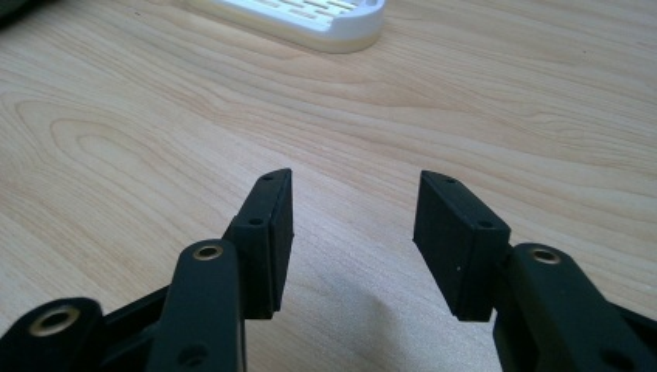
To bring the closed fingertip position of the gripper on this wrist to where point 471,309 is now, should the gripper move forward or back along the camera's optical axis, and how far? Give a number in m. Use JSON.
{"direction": "back", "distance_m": 0.034}

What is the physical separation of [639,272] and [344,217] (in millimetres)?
122

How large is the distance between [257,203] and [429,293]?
0.263 feet

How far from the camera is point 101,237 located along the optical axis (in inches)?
5.39

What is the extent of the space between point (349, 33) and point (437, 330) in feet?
0.603

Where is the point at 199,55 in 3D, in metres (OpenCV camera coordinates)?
(-0.085, -0.086, 0.222)

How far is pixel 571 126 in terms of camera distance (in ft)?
0.627

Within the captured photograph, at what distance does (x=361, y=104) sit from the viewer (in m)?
0.196

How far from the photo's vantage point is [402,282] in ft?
0.425

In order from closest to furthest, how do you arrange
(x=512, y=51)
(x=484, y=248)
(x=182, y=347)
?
(x=182, y=347) → (x=484, y=248) → (x=512, y=51)

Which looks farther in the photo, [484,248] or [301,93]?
[301,93]

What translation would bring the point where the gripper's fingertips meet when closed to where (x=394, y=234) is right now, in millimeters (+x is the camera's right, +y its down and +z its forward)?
(19, 14, 30)

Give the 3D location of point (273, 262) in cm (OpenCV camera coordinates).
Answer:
(-1.2, 1.7, 7.5)

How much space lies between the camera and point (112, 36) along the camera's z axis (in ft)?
0.762

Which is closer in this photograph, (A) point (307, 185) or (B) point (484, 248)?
(B) point (484, 248)

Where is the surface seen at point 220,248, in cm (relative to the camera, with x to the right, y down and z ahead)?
(-2.2, 1.3, 7.1)

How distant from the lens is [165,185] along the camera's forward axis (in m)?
0.155

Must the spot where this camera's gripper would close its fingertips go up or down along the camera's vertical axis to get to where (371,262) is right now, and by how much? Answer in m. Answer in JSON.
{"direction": "down", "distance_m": 0.024}

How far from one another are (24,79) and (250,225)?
218 millimetres

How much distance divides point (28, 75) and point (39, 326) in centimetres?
22.0

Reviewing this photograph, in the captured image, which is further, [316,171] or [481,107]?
[481,107]

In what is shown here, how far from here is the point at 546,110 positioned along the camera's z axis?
199mm

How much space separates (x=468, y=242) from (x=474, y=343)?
0.064 meters

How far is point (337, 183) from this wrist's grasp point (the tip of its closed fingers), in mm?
47

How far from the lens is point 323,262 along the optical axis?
134 millimetres

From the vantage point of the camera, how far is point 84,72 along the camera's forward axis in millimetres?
206

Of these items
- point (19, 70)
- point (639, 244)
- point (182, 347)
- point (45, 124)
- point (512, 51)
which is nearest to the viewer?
point (182, 347)
